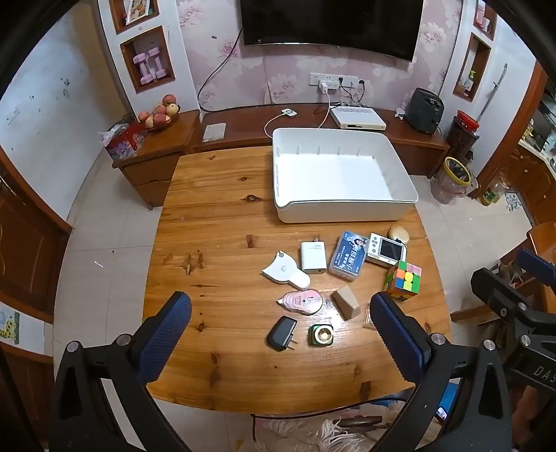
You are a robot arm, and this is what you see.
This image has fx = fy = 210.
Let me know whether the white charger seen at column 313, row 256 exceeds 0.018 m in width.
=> Yes.
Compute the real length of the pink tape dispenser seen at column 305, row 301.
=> Best guess, 0.073 m.
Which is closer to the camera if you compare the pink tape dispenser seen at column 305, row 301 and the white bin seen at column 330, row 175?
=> The pink tape dispenser, I think.
